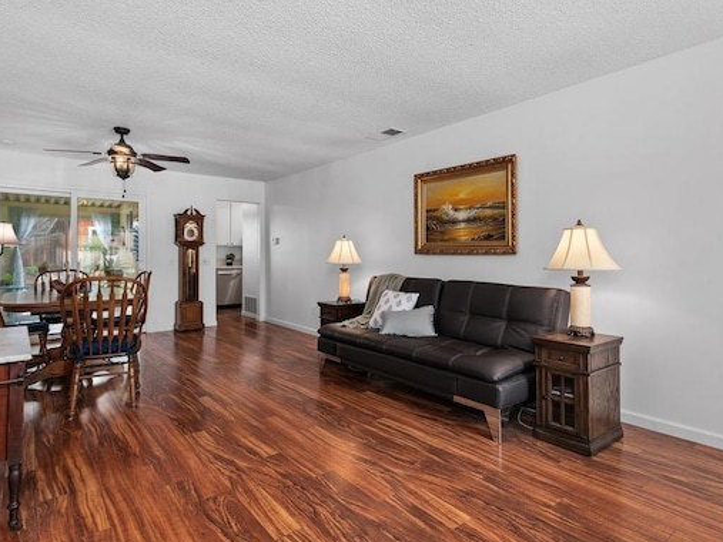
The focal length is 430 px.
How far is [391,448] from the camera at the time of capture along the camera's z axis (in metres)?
2.74

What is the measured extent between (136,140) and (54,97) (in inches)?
51.9

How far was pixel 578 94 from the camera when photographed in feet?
11.4

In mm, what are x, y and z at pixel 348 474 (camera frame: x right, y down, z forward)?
(-75, 1117, 2405)

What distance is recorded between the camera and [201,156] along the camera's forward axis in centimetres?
566

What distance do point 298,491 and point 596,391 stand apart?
1916mm

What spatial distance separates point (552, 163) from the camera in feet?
12.0

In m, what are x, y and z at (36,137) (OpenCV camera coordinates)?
(-3.72, -1.52, 4.71)

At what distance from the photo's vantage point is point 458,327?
3889 mm

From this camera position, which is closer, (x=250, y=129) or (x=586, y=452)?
(x=586, y=452)

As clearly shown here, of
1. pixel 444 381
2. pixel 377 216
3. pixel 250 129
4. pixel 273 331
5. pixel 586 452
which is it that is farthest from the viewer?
pixel 273 331

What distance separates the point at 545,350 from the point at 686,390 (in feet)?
3.16

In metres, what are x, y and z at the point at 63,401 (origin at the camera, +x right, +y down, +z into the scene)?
(-2.44, 1.07, 3.43)

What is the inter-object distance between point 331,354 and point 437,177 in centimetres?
215

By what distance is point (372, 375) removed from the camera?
4.27 metres

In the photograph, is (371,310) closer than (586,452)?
No

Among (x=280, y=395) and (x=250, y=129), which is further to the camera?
(x=250, y=129)

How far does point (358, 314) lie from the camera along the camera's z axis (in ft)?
17.1

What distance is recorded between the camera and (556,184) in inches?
144

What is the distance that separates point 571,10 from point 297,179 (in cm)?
498

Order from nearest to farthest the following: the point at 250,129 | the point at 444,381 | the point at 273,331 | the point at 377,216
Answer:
the point at 444,381 < the point at 250,129 < the point at 377,216 < the point at 273,331

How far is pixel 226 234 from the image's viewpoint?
30.5 feet

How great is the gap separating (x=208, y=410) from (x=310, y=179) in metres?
4.16
